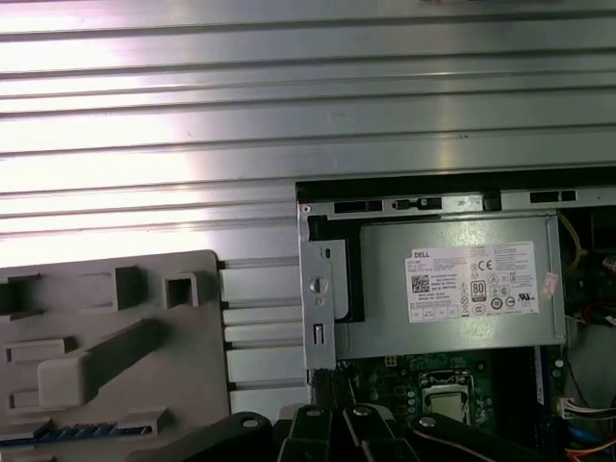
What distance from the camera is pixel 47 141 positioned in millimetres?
377

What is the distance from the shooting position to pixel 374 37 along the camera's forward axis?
385mm

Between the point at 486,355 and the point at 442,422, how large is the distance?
296 millimetres

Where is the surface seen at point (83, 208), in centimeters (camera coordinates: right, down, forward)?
(-22.2, -2.8, 37.6)

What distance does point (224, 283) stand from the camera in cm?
37.5

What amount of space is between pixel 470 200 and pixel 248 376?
269mm

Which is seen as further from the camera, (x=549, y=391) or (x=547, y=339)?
(x=549, y=391)

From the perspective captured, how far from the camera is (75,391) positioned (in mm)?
226

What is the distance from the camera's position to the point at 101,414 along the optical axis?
0.362m

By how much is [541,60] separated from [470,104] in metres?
0.088

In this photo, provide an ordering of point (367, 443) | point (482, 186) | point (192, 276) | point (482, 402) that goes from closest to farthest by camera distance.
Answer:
point (367, 443) < point (482, 186) < point (192, 276) < point (482, 402)

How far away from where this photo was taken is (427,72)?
1.266ft

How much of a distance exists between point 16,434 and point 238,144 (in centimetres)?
33.2

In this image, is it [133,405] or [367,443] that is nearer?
[367,443]

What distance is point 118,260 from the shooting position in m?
0.369

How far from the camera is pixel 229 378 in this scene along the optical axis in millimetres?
372

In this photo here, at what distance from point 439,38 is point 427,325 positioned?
311mm

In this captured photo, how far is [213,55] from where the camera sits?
1.252ft

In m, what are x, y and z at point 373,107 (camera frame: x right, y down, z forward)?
(0.068, -0.130, 0.384)

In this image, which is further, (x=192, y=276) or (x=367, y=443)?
(x=192, y=276)

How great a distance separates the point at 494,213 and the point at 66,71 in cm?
41.4

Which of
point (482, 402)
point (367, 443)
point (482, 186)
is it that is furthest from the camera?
point (482, 402)

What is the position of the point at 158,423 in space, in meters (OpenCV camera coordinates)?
(-0.135, 0.171, 0.345)
